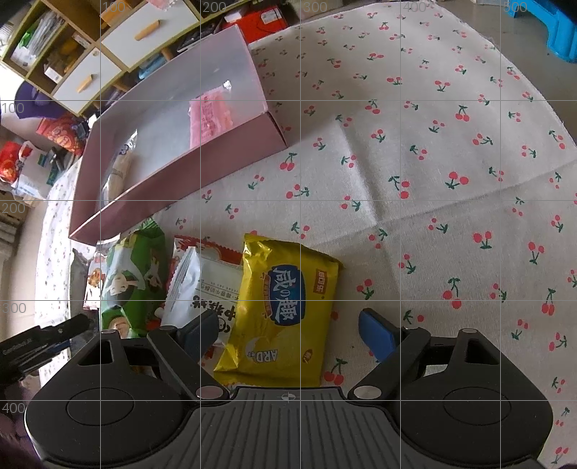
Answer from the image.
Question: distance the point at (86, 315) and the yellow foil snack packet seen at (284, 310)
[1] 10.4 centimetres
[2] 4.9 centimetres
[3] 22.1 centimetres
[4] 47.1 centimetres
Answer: [3] 22.1 centimetres

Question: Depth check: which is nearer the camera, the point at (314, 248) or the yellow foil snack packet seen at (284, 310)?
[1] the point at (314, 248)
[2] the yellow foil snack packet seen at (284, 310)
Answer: [2] the yellow foil snack packet seen at (284, 310)

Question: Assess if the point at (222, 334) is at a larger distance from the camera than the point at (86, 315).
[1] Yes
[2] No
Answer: [2] No

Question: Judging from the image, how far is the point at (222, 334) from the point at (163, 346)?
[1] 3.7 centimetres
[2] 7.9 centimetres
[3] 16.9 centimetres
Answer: [2] 7.9 centimetres

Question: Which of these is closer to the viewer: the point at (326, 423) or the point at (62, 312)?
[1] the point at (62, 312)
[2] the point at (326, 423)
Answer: [2] the point at (326, 423)

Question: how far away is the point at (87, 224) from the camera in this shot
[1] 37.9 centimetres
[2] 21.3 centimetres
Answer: [2] 21.3 centimetres

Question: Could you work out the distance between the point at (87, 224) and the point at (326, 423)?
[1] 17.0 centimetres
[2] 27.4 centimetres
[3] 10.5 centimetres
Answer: [2] 27.4 centimetres

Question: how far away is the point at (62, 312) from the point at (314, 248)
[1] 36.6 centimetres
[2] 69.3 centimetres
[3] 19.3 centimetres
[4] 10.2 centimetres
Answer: [1] 36.6 centimetres

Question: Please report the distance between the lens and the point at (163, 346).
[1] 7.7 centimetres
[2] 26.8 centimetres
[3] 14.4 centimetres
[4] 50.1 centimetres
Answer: [1] 7.7 centimetres

